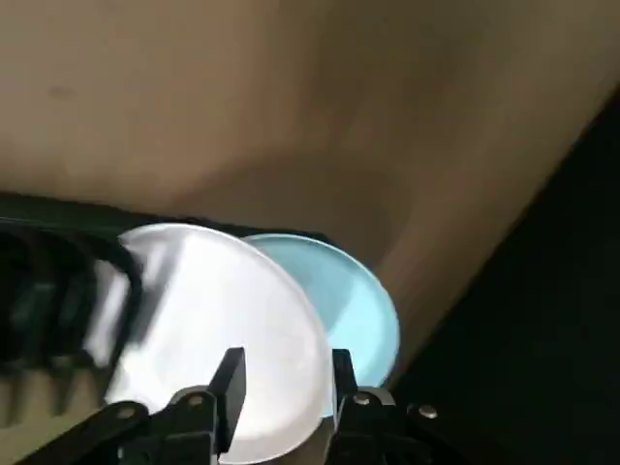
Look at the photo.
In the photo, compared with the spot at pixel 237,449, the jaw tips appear higher.
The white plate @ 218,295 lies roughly 12.6 cm from the fingertips.
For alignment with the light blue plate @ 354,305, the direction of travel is right.
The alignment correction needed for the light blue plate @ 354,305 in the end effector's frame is 4.5 cm right and 2.7 cm down.
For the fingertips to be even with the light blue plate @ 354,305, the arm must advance 16.9 cm.
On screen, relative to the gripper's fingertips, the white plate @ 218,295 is higher.
